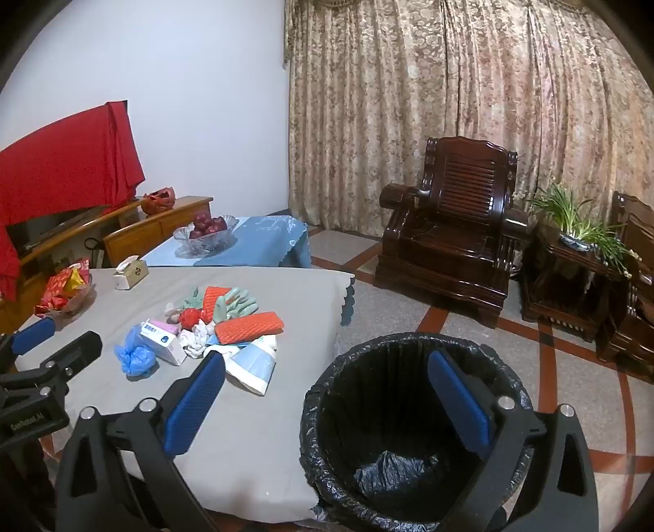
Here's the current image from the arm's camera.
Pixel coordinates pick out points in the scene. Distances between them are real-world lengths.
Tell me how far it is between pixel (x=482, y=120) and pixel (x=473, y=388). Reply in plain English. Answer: In the real scene, pixel (x=482, y=120) and pixel (x=473, y=388) are separated by 2.05 m, point to point.
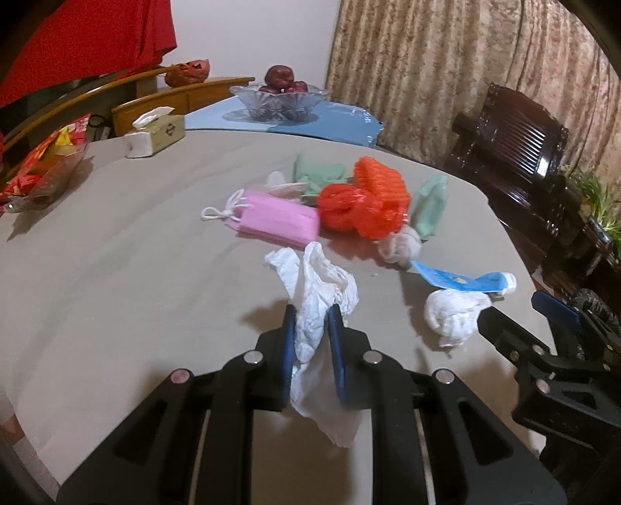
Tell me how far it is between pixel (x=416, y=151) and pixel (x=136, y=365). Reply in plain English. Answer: In the real scene, pixel (x=416, y=151) and pixel (x=136, y=365) are separated by 2.28 m, point to point.
